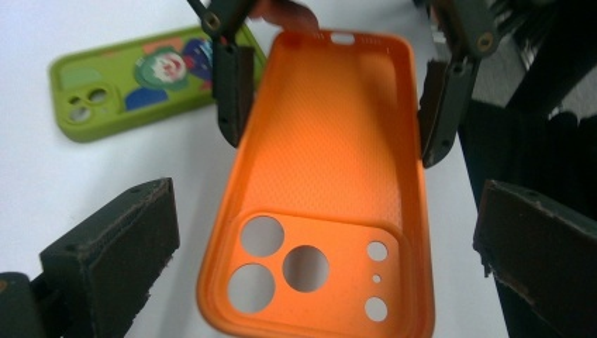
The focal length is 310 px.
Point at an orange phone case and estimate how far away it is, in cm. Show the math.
Pixel: (324, 175)
Endpoints: (228, 184), (424, 184)
Size in the image = 424 - 228 = 196 px
True size: about 7.6 cm
Distance from the camera = focal length * true size / size in the image = 310 * 7.6 / 196 = 12.0 cm
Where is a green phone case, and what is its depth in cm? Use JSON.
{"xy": [133, 80], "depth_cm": 21.9}
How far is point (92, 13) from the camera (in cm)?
26.3
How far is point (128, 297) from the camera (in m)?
0.065
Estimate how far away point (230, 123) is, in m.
0.129
